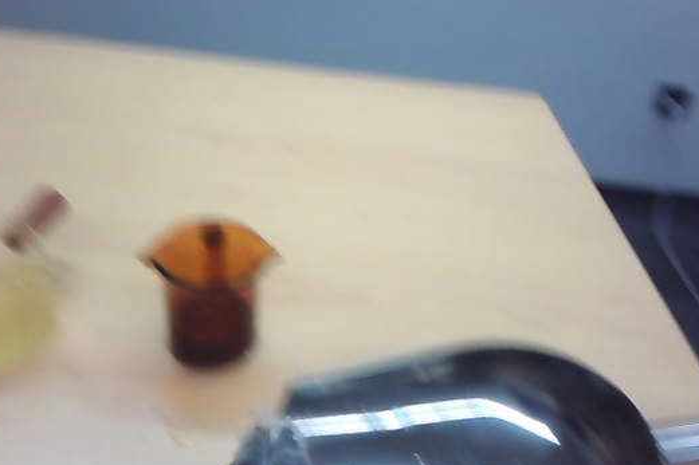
Seen from my wrist camera, is the metal scoop @ column 486, row 444 above or below my line, and how far (inches)? Down: 7 in
Gripper needs to go left or right to reach the metal scoop @ column 486, row 444? Right
What is the projected distance from the fingertips to the metal scoop @ column 486, row 444 along the approach direction (inches)? About 5 in
